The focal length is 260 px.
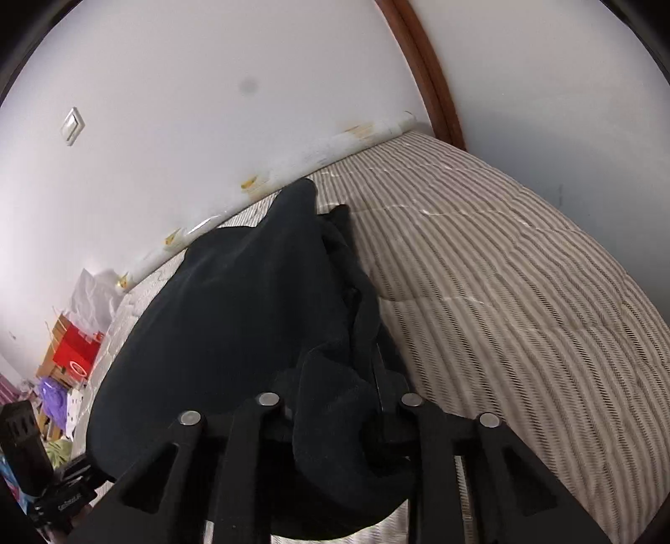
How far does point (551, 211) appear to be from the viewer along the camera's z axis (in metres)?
0.172

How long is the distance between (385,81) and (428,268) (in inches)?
18.19

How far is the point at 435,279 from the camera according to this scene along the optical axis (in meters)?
0.181

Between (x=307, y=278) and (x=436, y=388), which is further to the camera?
(x=307, y=278)

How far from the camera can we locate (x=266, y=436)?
0.222ft

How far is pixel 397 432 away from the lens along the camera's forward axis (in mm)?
68

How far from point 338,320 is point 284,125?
0.474 m

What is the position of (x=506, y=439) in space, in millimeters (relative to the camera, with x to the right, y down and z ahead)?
(49, 45, 56)

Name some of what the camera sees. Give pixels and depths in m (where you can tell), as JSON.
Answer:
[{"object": "red box", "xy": [77, 349]}, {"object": "garment", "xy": [235, 317], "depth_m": 0.173}, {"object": "light switch", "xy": [71, 125]}, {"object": "striped mattress", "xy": [502, 285], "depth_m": 0.153}]

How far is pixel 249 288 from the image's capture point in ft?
0.606

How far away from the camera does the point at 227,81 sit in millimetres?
357

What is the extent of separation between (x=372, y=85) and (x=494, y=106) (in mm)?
247

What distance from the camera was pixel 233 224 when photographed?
46.3cm

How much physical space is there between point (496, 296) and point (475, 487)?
129mm

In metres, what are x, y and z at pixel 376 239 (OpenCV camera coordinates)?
(0.033, -0.045, 0.241)

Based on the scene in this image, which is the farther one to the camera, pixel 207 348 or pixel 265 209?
pixel 265 209

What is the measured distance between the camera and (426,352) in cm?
14.7

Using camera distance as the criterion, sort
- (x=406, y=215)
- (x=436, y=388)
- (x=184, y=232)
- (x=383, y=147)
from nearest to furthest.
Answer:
(x=436, y=388) < (x=406, y=215) < (x=383, y=147) < (x=184, y=232)
